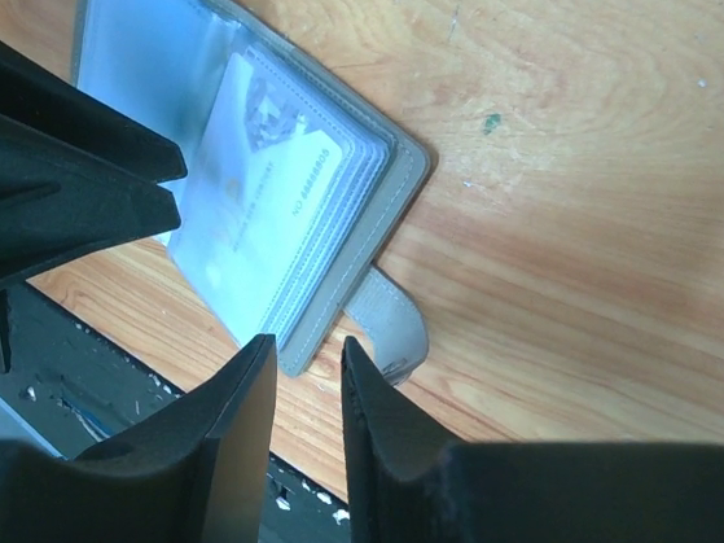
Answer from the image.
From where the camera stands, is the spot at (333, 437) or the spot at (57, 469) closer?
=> the spot at (57, 469)
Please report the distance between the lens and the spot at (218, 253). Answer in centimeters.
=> 20.2 cm
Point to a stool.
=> not in view
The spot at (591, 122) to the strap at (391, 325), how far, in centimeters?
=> 8.3 cm
